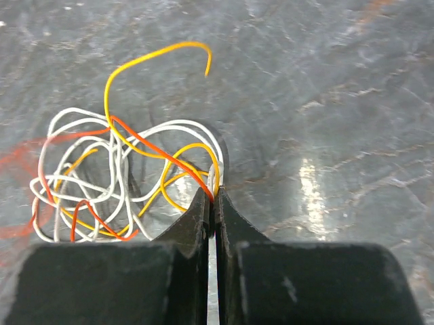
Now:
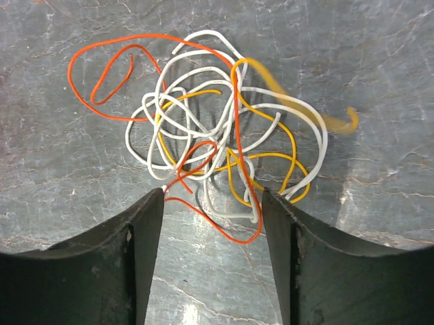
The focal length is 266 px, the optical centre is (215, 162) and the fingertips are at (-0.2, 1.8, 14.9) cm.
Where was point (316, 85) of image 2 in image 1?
[182, 113]
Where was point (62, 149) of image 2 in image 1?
out of view
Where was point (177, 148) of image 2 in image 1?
[88, 217]
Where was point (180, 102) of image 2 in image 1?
[68, 177]
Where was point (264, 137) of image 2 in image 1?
[162, 175]
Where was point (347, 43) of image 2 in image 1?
[191, 70]
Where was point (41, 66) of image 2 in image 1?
out of view
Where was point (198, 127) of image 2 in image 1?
[97, 190]
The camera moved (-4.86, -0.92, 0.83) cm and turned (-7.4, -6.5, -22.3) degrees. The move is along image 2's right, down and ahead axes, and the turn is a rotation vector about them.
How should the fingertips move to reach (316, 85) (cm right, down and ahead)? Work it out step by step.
Same point in image 1: (182, 113)
Lens distortion: small
Without the rotation = (182, 113) rotated by (7.4, 6.5, 22.3) degrees = (239, 74)
Parallax in x = 239 - 316 = -77 px
Pixels from centre = 239 - 215 = 24 px
Depth = (focal length * move right - pixels from centre * move ahead) / parallax = (266 * (-4.86) - 24 * 0.83) / (-77) = (-1292.76 - 19.92) / (-77) = -1312.68 / (-77) = 17.0 cm
Right of the camera = (x - centre x) * depth / focal length = (316 - 215) * 17.0 / 266 = 6.5 cm
Down from the camera = (y - centre y) * depth / focal length = (85 - 162) * 17.0 / 266 = -4.9 cm
From the fingertips = (right, down, depth) - fingertips = (6.5, -4.9, 17.0) - (-0.2, 1.8, 14.9) = (6.7, -6.7, 2.1) cm
Between the fingers? no
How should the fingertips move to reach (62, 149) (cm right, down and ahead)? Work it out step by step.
Same point in image 1: out of view, so can't triangulate
Depth: about 24.8 cm
Right of the camera = (x - centre x) * depth / focal length = (62 - 215) * 24.8 / 266 = -14.3 cm
Down from the camera = (y - centre y) * depth / focal length = (149 - 162) * 24.8 / 266 = -1.2 cm
From the fingertips = (right, down, depth) - fingertips = (-14.3, -1.2, 24.8) - (-0.2, 1.8, 14.9) = (-14.1, -3.0, 9.9) cm
Between the fingers? no
